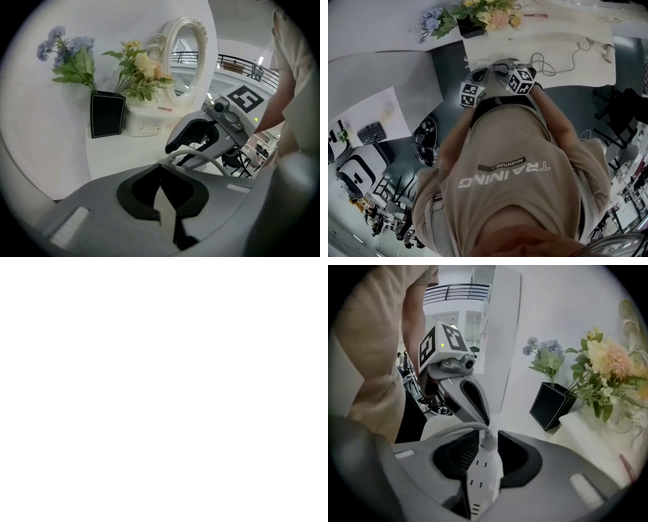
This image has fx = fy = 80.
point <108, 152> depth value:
162 mm
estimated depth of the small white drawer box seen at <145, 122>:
243 mm
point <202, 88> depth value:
812 mm
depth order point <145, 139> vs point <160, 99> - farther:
point <160, 99>
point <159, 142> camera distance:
280 mm
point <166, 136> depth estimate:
333 mm
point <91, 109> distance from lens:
140 mm
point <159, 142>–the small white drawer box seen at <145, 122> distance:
93 mm
